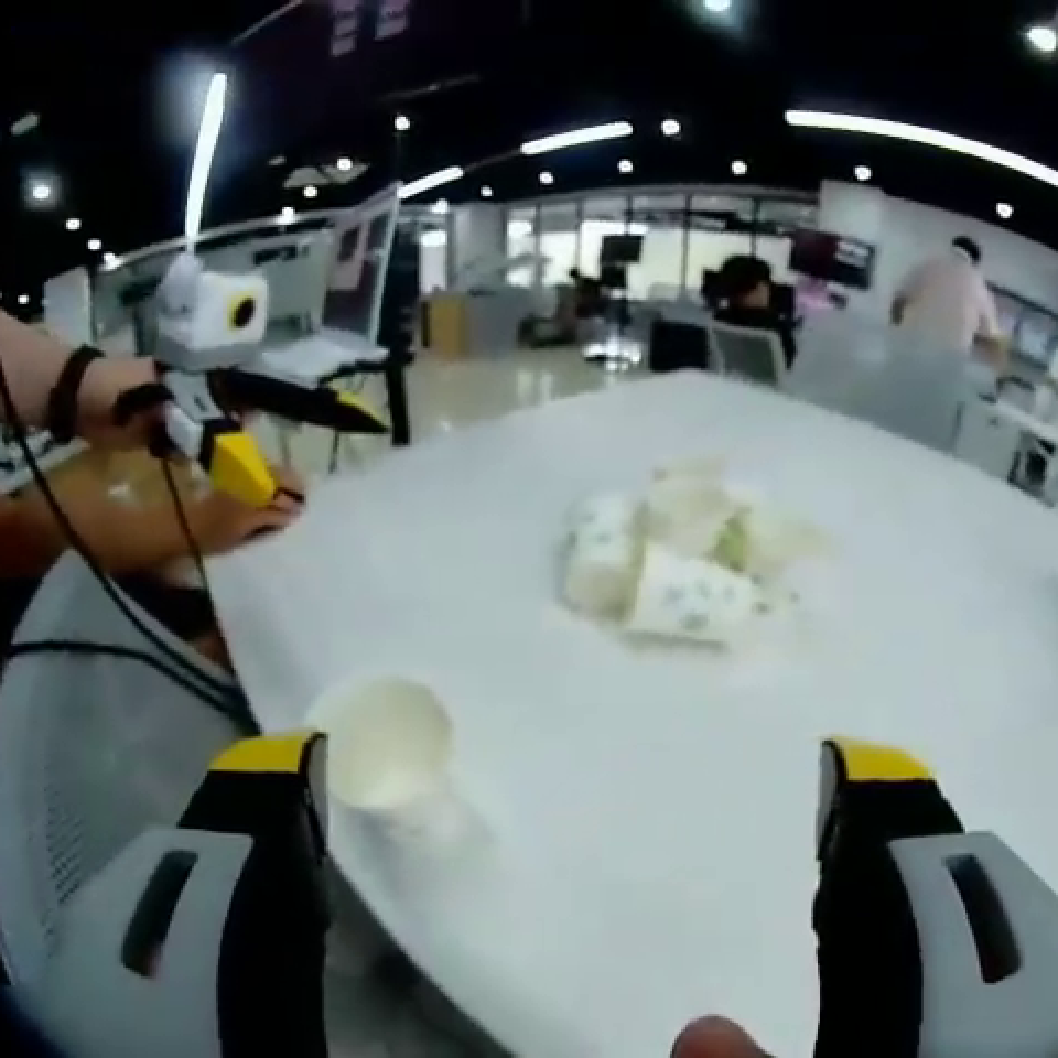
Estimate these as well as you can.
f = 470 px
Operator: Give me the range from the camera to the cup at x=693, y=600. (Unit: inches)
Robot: Approximately 12.2in.
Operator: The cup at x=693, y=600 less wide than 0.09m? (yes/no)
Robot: Yes.
